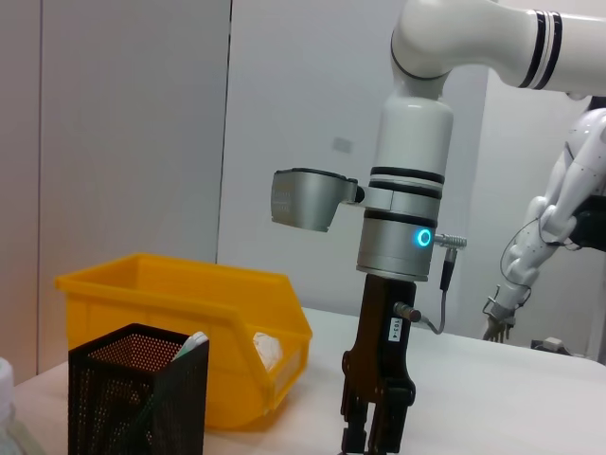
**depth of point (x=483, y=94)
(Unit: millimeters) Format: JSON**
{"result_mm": 838}

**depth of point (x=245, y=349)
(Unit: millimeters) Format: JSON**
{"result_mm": 494}

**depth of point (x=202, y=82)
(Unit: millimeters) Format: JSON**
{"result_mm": 858}

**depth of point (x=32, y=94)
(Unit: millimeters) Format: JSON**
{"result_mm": 553}

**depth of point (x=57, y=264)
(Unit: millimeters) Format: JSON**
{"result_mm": 617}

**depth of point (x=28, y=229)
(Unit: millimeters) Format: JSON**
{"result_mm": 571}

